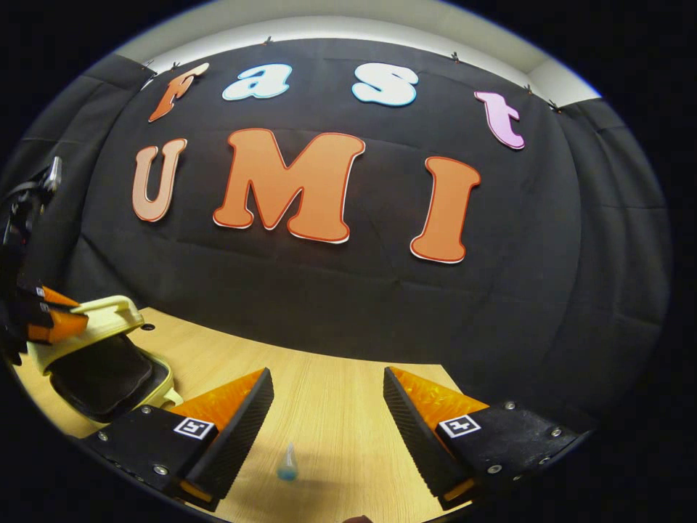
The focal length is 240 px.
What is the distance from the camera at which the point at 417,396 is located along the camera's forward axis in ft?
0.334

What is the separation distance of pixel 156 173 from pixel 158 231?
23.1 centimetres

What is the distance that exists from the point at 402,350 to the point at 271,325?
0.395 meters

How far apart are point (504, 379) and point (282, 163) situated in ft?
3.721

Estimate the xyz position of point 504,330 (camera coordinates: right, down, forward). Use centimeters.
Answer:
(52.5, 24.6, 61.7)

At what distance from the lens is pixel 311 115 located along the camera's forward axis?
51.9 centimetres

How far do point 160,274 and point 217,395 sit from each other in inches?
29.30

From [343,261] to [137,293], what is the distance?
784 millimetres

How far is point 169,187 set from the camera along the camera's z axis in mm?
531

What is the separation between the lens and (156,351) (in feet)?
1.394

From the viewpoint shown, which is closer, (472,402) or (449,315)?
(472,402)

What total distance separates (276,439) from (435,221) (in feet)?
2.118

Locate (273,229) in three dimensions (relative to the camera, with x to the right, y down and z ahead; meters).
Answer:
(-0.186, -0.093, 0.559)

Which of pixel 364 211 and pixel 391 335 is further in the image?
pixel 391 335

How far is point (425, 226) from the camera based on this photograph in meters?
0.564

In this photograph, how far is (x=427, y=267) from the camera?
0.582 meters

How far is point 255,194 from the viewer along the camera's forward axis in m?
0.540

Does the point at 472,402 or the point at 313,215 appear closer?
the point at 472,402

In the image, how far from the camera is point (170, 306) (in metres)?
0.626

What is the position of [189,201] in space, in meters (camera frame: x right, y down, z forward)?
(-0.453, -0.203, 0.543)

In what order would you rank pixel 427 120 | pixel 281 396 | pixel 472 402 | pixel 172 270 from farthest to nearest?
1. pixel 172 270
2. pixel 427 120
3. pixel 281 396
4. pixel 472 402

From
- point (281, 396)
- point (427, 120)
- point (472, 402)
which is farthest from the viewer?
point (427, 120)

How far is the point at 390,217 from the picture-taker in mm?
560
